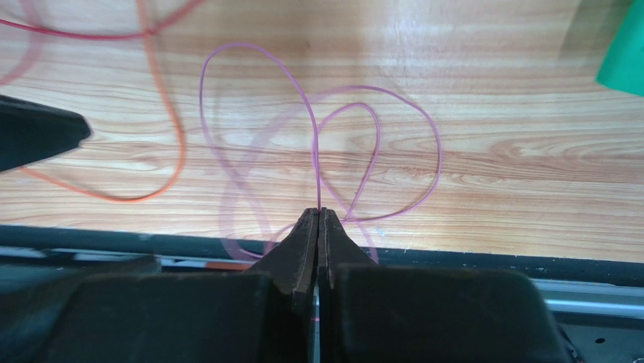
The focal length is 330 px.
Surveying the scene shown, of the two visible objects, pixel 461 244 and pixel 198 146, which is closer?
pixel 198 146

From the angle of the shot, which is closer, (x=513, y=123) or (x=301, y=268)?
(x=301, y=268)

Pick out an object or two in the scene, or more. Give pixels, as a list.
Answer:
- thin pink cable [316,167]

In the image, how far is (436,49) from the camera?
153mm

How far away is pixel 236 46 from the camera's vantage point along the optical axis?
0.522 ft

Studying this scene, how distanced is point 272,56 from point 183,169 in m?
0.089

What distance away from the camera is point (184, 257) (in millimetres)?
248

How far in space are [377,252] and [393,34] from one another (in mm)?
137

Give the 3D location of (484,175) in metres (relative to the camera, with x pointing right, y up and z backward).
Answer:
(0.095, 0.003, -0.185)

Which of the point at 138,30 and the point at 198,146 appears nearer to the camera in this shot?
the point at 138,30

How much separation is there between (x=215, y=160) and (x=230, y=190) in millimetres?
22

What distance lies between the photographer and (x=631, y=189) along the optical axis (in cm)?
18.2

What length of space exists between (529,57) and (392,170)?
3.34 inches

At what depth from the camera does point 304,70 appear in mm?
163

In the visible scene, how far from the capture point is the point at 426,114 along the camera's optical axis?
0.169 m

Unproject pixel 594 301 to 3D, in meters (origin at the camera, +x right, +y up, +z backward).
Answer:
(0.197, -0.086, -0.229)

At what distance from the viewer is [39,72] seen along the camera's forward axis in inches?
6.82

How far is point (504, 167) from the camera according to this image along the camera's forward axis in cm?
18.1
